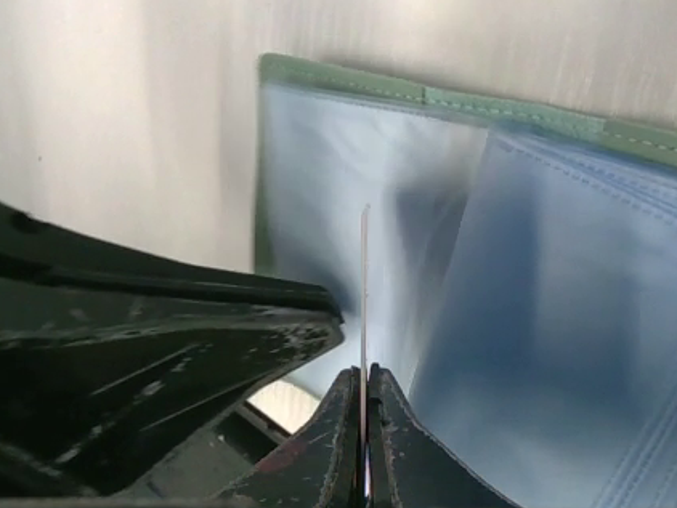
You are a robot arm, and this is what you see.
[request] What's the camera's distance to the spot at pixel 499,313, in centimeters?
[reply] Roughly 13.9 cm
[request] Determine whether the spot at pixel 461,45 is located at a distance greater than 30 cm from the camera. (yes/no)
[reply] No
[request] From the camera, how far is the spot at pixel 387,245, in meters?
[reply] Roughly 0.168 m
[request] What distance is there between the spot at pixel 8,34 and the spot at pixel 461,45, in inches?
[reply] Roughly 12.4 in
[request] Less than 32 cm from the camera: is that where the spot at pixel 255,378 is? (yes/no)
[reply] Yes
